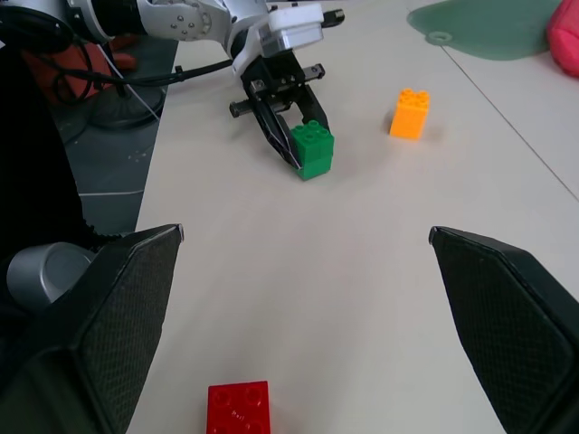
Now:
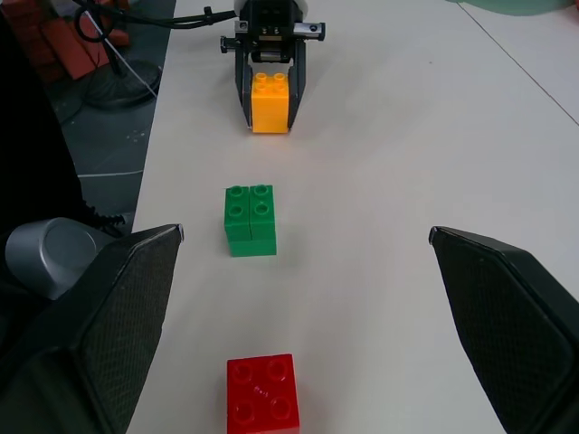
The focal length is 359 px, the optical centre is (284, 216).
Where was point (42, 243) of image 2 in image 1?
[43, 267]
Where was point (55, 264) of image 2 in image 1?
[54, 287]
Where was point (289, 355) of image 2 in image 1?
[265, 382]
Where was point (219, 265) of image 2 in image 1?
[207, 294]
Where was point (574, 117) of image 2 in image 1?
[544, 159]
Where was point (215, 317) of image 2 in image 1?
[202, 344]
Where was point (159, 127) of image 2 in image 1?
[158, 161]
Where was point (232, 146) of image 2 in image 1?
[224, 180]
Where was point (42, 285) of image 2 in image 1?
[41, 307]
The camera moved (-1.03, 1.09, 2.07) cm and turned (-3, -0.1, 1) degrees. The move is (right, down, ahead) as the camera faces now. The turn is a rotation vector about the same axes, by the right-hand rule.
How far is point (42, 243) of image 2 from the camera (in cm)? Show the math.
Match in image 1: (43, 267)
Lens distortion: small
Without the rotation = (43, 267) rotated by (3, 0.1, -1) degrees = (46, 252)
Parallax in y = 252 - 243 = 9 px, too small to triangulate
Depth by eye ≈ 34.7 cm
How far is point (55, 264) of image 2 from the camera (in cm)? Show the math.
Match in image 1: (54, 287)
Lens distortion: small
Without the rotation = (54, 287) rotated by (3, 0.1, -1) degrees = (58, 272)
Parallax in y = 272 - 264 = 8 px, too small to triangulate
Depth by eye ≈ 35.3 cm
